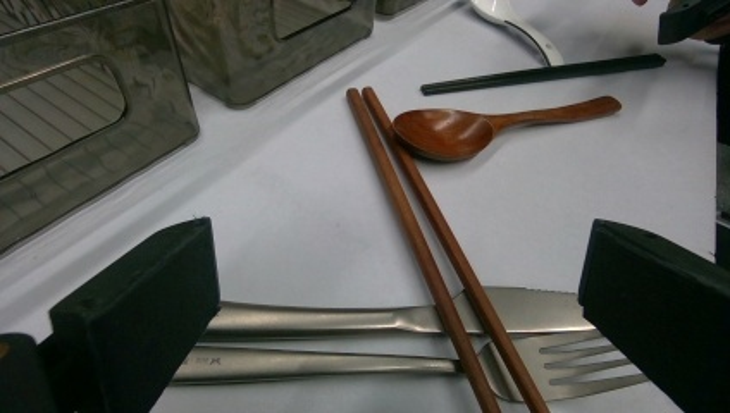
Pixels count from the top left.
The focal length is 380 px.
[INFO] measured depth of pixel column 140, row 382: 6.2 cm.
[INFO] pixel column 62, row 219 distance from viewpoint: 16.5 cm.
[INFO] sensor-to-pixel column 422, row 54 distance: 29.7 cm.
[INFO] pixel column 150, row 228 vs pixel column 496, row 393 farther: Pixel column 150, row 228.
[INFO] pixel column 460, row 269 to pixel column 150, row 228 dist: 14.0 cm.
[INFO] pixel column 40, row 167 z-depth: 14.7 cm.
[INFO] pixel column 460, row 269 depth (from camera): 16.3 cm.
